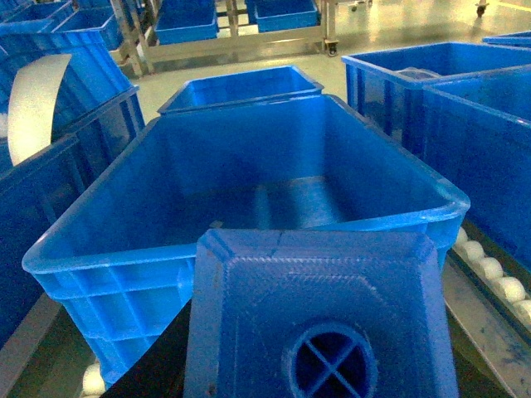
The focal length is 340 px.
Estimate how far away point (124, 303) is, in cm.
24.4
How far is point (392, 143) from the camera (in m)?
0.354
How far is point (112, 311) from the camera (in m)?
0.247
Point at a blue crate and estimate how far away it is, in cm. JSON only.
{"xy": [283, 82], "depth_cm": 99.5}
